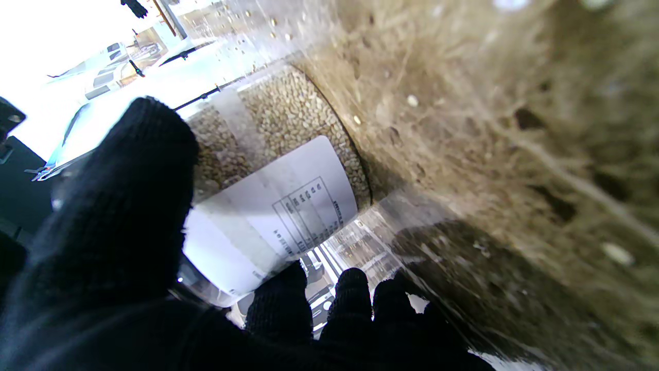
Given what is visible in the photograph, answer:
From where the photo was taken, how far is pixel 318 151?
10.1cm

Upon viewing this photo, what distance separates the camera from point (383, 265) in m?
0.169

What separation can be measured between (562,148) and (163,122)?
0.083 meters

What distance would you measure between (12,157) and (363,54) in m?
3.548

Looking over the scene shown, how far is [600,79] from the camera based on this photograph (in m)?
0.032

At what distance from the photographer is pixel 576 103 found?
0.036 meters

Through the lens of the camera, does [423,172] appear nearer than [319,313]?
Yes

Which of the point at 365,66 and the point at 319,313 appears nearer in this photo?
the point at 365,66

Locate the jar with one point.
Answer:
(278, 155)

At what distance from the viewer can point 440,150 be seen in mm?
65

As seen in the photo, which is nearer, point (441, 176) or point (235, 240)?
point (441, 176)

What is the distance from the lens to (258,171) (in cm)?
9.4

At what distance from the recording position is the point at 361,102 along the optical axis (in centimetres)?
8.4

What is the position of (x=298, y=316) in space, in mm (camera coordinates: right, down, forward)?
(-14, 50, 111)

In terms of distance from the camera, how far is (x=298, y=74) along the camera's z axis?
0.106 metres

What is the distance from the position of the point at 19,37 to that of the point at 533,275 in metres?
4.275

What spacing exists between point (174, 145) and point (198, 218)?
0.026m

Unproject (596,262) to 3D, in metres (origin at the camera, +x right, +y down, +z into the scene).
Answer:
(0.043, 0.012, 0.045)
